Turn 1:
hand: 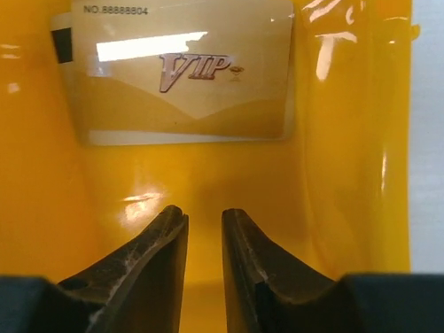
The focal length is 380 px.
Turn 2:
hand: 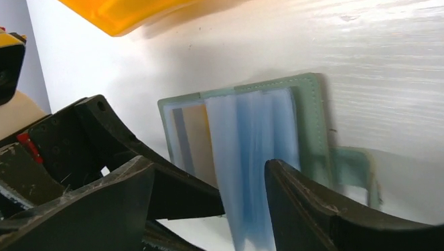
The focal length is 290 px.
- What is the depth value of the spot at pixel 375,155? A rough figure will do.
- approx. 15 centimeters
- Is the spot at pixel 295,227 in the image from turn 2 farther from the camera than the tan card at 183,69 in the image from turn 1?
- nope
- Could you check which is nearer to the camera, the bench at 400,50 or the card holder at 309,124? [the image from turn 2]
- the bench
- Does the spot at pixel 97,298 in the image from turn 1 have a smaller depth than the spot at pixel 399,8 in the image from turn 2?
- yep
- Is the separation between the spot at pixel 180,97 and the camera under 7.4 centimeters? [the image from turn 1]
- nope
